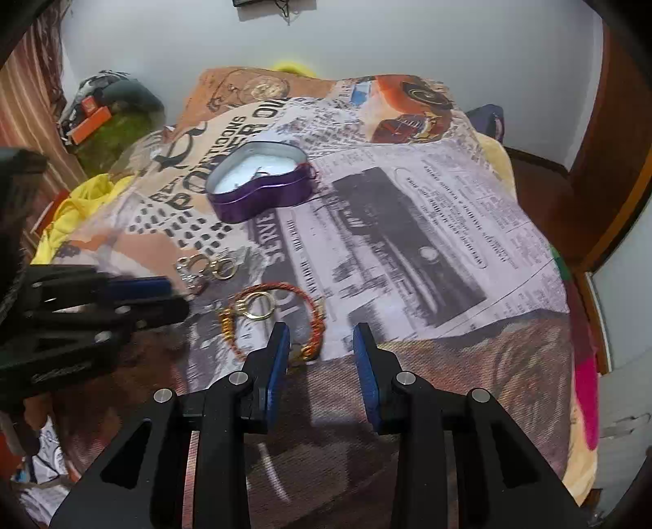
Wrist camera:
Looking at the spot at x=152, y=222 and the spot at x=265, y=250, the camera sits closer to the spot at x=265, y=250.
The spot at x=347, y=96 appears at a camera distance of 55.7 cm.
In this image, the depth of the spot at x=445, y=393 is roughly 7.0 cm.
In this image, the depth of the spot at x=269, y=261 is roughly 17.5 cm.
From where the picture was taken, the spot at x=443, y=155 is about 25.1 cm away.
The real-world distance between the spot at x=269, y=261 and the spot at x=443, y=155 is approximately 23.8 cm.
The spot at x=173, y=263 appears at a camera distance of 18.3 cm.
